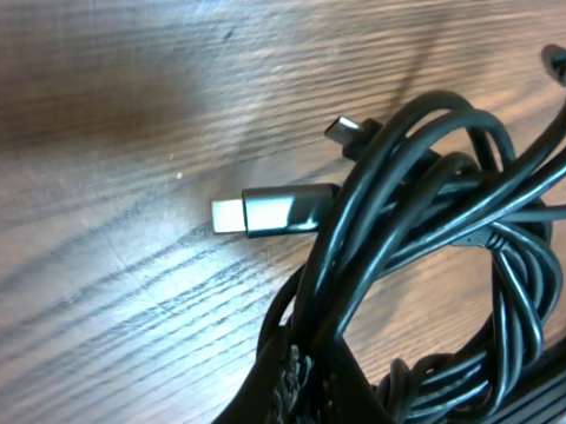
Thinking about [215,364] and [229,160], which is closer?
[229,160]

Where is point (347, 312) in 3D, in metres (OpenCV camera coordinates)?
(0.013, 0.020, 0.076)

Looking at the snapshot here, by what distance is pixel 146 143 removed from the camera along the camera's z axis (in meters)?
0.125

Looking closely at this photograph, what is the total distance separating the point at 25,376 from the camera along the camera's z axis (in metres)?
0.141

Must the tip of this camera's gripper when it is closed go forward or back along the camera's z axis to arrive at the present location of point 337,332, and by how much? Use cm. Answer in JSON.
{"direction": "back", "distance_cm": 1.9}

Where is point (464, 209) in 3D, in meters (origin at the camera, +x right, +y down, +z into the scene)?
(0.040, -0.001, 0.082)

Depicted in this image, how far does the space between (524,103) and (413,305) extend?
0.116 m

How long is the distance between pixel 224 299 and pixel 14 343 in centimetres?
7.0

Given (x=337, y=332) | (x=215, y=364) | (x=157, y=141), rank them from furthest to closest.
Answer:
(x=215, y=364), (x=157, y=141), (x=337, y=332)

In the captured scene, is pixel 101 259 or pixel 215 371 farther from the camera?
pixel 215 371

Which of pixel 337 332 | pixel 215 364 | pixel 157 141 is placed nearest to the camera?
pixel 337 332

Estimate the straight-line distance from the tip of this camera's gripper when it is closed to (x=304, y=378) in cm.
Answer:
1.8

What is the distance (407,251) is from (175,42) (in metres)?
0.091

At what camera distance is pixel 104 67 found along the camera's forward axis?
0.114 meters

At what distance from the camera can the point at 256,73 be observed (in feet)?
0.422

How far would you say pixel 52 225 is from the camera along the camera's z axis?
125mm

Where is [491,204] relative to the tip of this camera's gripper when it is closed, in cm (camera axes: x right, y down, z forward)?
(3.9, -3.6, -1.4)

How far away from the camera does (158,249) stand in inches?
5.51

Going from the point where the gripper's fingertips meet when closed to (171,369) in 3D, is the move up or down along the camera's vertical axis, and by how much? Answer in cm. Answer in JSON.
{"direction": "down", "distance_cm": 3.1}

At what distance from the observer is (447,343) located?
0.224 meters

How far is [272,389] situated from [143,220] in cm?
8.8

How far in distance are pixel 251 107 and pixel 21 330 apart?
107 mm

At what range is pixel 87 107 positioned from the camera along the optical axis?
0.116 meters

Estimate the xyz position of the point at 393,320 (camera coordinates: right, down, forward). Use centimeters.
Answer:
(5.9, 5.8, 19.9)

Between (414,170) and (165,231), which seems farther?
(165,231)

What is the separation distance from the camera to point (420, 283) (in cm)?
19.5

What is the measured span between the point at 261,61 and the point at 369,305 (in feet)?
0.409
